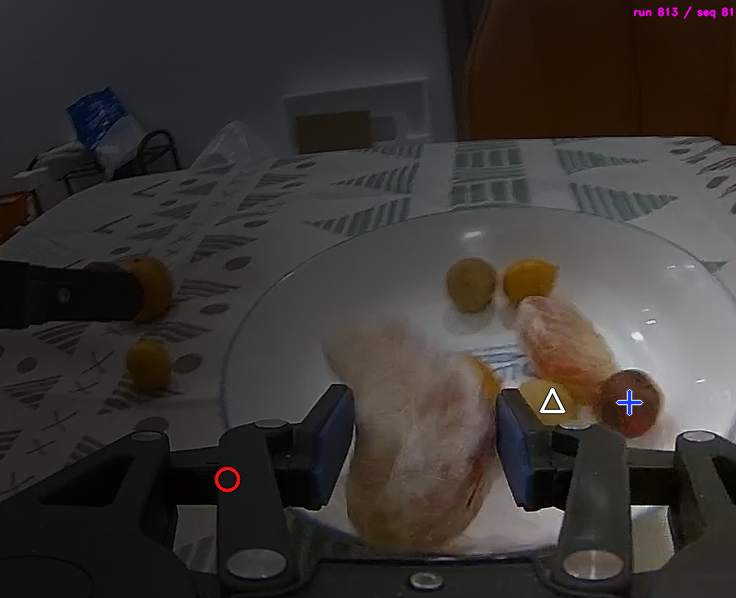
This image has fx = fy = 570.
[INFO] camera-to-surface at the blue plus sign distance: 7 inches
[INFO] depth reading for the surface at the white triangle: 8 inches
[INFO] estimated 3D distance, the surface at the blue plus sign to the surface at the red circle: 6 inches
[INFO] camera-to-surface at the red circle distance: 3 inches
